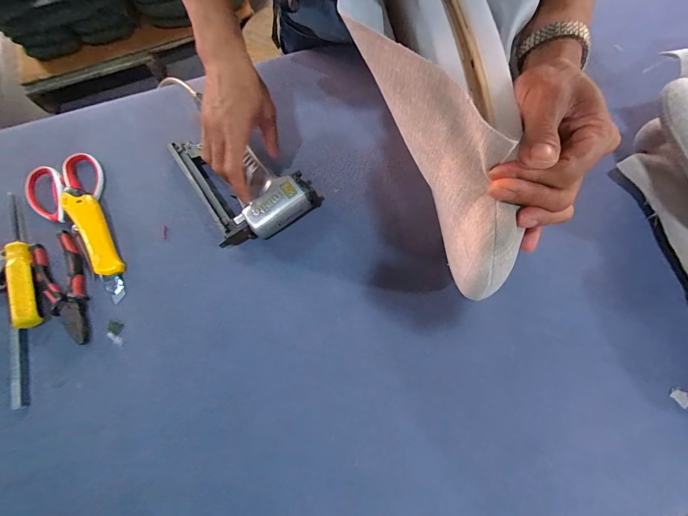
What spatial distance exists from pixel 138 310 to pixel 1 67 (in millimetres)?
1741

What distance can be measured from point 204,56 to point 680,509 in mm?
723

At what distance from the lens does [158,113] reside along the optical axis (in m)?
0.49

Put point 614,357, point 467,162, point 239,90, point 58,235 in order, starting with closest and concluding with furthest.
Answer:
1. point 467,162
2. point 239,90
3. point 614,357
4. point 58,235

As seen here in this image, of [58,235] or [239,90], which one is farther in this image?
[58,235]

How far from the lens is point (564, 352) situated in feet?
1.23

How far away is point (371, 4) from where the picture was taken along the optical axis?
0.30 m

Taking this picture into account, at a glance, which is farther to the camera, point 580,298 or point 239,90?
point 580,298

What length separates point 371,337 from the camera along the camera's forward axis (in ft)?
1.28

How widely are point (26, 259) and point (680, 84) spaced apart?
78.3 cm

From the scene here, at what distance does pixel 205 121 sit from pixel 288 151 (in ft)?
0.41

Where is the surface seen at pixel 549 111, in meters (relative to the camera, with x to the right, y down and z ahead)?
(0.133, -0.095, 0.201)

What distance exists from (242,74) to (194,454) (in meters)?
0.43

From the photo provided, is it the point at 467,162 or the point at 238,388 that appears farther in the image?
the point at 238,388

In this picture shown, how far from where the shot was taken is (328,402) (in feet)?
1.20

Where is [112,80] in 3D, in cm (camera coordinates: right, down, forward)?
(-97.7, -75.0, 131.1)

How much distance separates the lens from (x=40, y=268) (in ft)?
1.30

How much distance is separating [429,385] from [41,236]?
54.3cm

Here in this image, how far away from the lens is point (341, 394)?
36.8 cm

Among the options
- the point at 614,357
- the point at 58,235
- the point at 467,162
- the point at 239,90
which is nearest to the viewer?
the point at 467,162

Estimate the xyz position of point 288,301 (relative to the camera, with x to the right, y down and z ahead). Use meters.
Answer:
(-0.071, 0.056, 0.398)

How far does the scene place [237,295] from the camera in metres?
0.40

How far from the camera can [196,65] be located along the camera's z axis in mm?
1466
